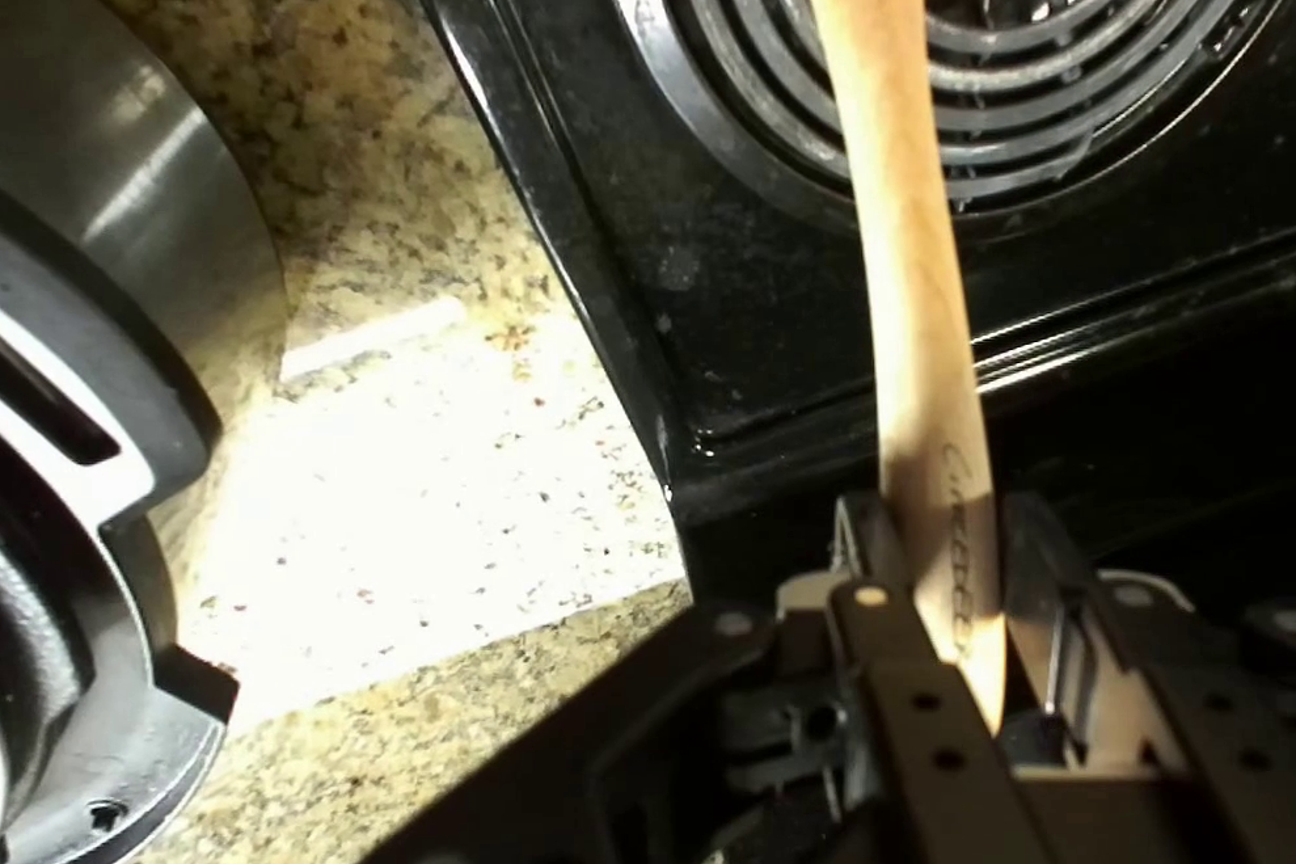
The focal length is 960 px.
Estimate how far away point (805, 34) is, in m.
0.278
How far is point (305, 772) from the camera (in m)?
0.471
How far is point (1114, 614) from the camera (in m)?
0.122
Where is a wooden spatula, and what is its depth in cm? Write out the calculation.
Position in the image: (933, 442)
Edges: (875, 366), (971, 353)
Size in pixels = √((971 − 875)² + (366 − 353)²) = 97 px
Physical size ≈ 1.6 cm
Depth = focal length × physical size / size in pixels = 960 × 1.6 / 97 = 15.8 cm
